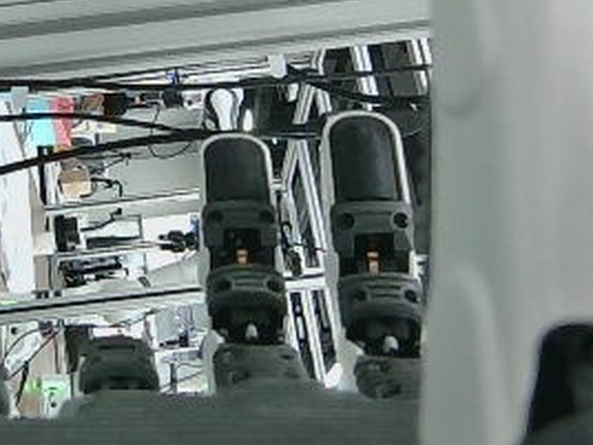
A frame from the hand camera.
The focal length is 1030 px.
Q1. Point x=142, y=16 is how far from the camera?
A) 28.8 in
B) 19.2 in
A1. B) 19.2 in

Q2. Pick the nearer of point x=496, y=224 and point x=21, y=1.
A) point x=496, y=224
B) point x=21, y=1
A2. A) point x=496, y=224

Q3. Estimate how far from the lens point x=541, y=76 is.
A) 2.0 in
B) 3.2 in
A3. B) 3.2 in

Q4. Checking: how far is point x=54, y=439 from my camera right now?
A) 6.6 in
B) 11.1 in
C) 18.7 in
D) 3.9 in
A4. D) 3.9 in

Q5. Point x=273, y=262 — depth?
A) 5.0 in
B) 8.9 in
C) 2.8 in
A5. B) 8.9 in

